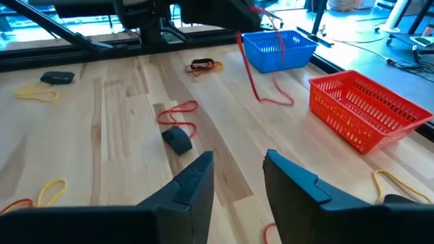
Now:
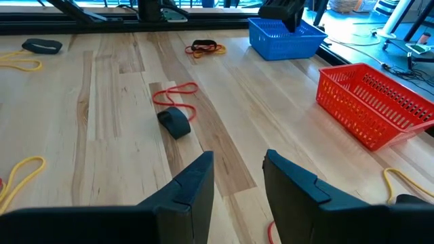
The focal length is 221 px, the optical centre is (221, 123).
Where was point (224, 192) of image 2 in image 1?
[223, 201]
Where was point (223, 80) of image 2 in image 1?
[221, 96]
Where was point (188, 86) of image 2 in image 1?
[189, 104]
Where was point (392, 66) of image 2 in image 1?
[397, 61]
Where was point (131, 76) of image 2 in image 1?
[137, 98]
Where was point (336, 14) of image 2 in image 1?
[337, 13]
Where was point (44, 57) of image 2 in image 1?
[59, 88]
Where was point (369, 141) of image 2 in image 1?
[359, 145]
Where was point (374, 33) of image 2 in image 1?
[377, 29]
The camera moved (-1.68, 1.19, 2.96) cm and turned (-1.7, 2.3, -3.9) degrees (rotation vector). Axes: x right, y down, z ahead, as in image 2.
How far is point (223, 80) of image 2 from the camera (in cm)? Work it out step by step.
Same point in image 1: (221, 96)
Lens distortion: small
With the camera's turn undone = (221, 96) rotated by (1.7, -2.3, 3.9) degrees = (214, 89)
Disparity in x = 214 - 223 = -9 px, too small to triangulate
Depth by eye ≈ 40.3 cm
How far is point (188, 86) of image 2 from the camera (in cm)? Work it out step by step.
Same point in image 1: (189, 104)
Lens distortion: small
With the camera's turn undone = (189, 104) rotated by (1.7, -2.3, 3.9) degrees = (181, 95)
Disparity in y = 95 - 86 = 9 px, too small to triangulate
Depth by eye ≈ 37.6 cm
